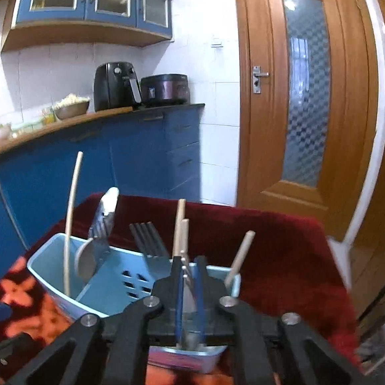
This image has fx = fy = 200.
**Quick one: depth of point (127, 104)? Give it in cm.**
98.4

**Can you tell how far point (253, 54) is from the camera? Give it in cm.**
99.6

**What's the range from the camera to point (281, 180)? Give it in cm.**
125.4

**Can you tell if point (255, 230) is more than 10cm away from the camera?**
Yes.

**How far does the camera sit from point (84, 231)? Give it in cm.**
36.4

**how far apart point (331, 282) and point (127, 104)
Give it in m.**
1.114

